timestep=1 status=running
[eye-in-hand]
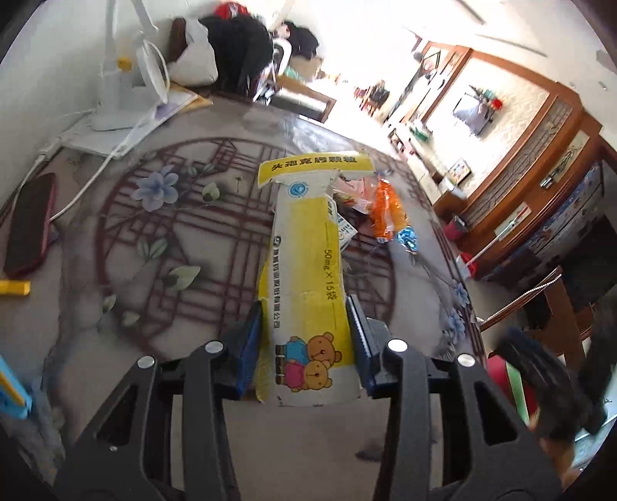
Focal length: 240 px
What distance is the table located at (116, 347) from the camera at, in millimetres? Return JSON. {"estimate_mm": 146}
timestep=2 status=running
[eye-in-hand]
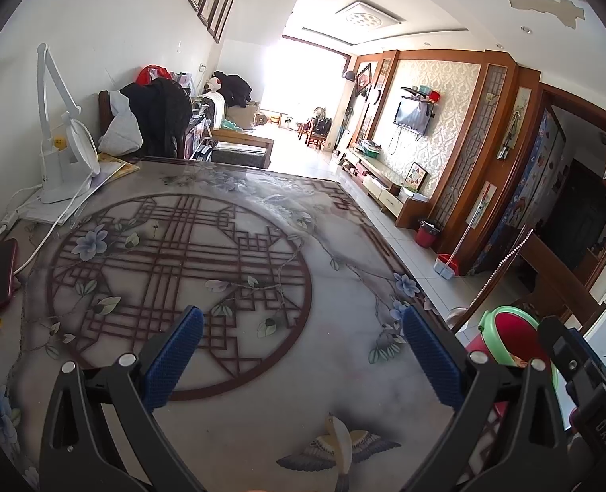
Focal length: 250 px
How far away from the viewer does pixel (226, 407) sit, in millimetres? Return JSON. {"estimate_mm": 193}
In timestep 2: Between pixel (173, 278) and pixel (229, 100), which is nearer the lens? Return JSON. {"estimate": "pixel (173, 278)"}
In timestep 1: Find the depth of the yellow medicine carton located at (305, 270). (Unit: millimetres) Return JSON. {"estimate_mm": 112}
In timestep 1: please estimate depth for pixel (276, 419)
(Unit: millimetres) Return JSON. {"estimate_mm": 171}
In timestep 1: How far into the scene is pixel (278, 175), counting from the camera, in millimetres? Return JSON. {"estimate_mm": 147}
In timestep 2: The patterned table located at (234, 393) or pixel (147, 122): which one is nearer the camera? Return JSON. {"estimate": "patterned table located at (234, 393)"}
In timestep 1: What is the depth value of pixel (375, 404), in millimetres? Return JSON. {"estimate_mm": 212}
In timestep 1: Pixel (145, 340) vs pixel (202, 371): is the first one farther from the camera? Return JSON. {"estimate": true}
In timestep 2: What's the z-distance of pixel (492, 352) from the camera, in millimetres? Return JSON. {"estimate_mm": 275}
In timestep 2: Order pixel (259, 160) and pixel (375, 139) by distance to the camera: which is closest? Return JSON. {"estimate": "pixel (259, 160)"}
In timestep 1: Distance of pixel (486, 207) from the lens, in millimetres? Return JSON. {"estimate_mm": 2037}
